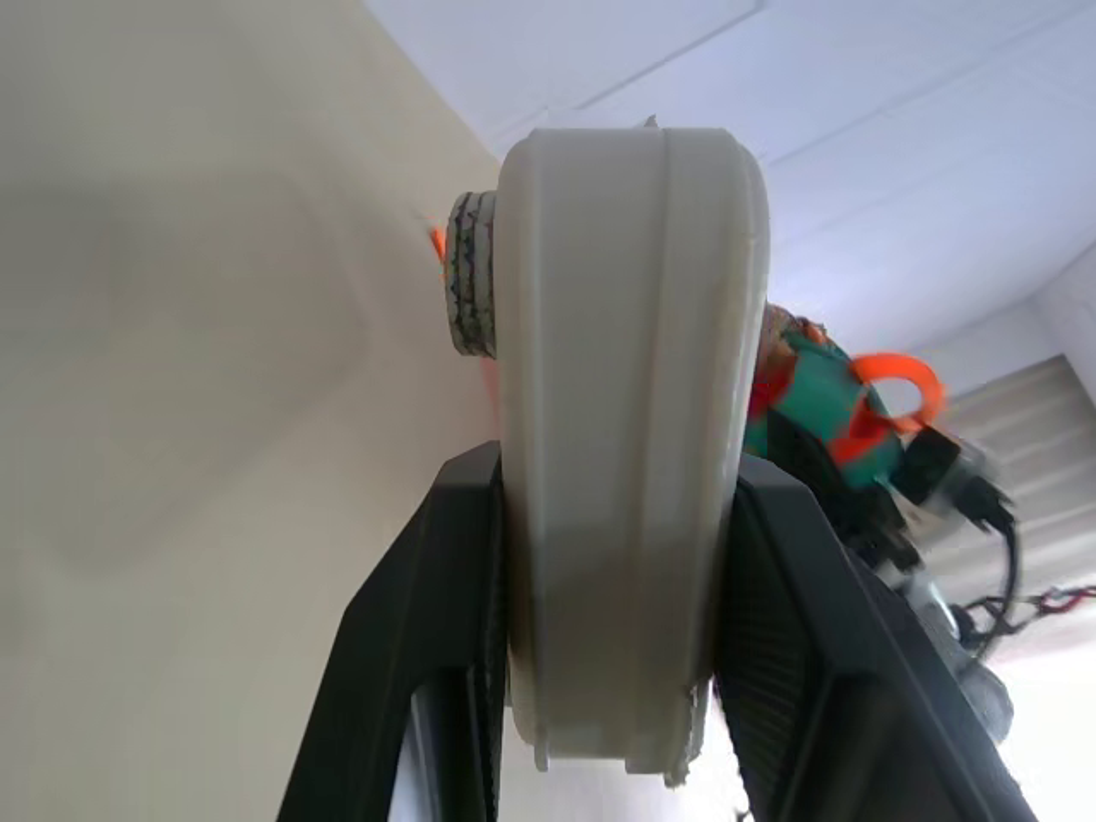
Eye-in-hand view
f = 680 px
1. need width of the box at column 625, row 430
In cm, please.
2.5 centimeters
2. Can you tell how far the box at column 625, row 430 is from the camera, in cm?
6.8 centimeters
